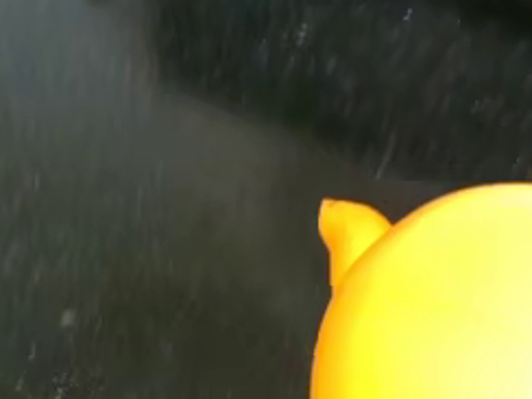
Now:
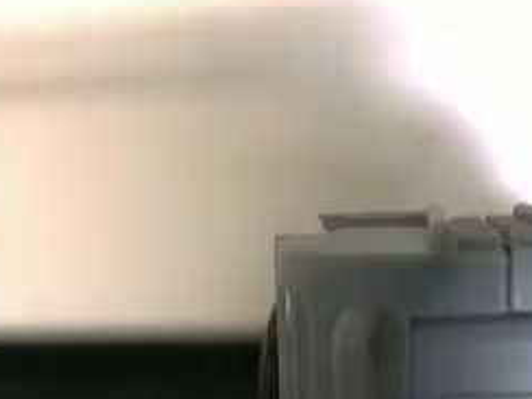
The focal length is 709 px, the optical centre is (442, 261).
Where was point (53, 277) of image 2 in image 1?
out of view
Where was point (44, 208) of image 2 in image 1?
out of view
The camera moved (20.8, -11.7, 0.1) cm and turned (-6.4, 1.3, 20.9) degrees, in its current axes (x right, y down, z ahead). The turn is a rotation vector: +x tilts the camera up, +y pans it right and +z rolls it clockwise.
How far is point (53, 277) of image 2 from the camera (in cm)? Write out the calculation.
Same point in image 1: out of view, so can't triangulate
Depth by eye ~ 17.6 cm
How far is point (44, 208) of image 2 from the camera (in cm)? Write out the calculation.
Same point in image 1: out of view, so can't triangulate
Depth by eye ~ 17.9 cm
